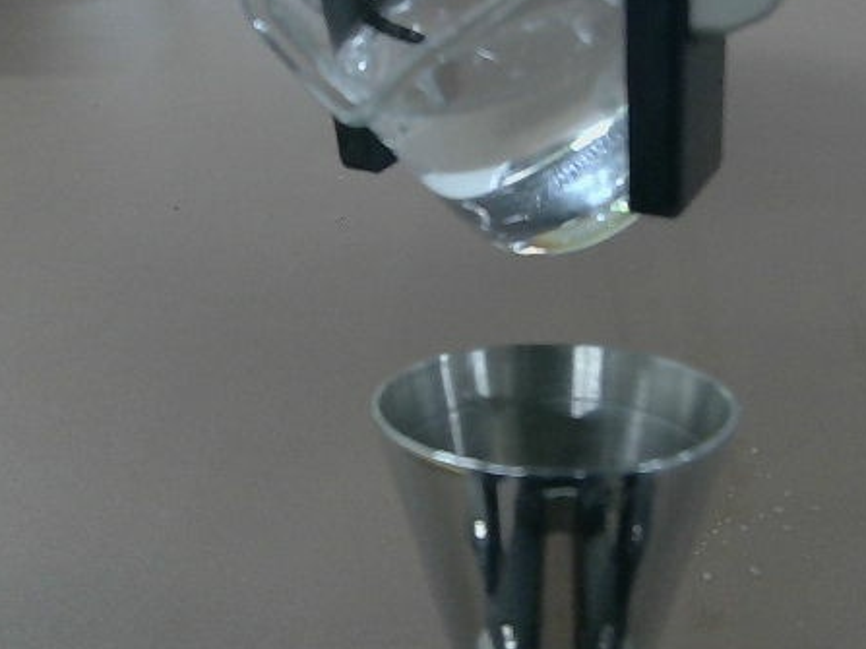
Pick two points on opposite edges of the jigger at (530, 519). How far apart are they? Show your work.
Actual span ≈ 4.0 cm
Edge pixels: (407, 519), (700, 519)
Span in the image = 700 - 407 = 293 px
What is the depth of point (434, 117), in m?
0.125
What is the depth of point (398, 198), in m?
0.489
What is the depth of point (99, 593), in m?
0.294
